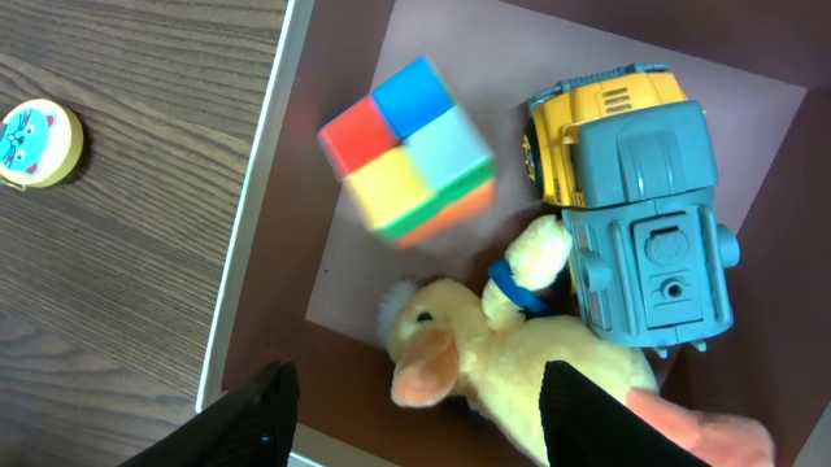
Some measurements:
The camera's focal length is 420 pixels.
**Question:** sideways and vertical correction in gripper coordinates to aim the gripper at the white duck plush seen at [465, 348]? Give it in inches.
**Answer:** 0.8 to the right and 1.7 down

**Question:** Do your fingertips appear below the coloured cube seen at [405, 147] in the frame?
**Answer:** yes

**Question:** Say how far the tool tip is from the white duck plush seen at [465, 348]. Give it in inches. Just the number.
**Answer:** 3.1

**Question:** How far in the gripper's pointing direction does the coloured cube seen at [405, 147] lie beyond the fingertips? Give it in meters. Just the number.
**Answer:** 0.085

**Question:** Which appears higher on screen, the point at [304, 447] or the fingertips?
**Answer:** the fingertips

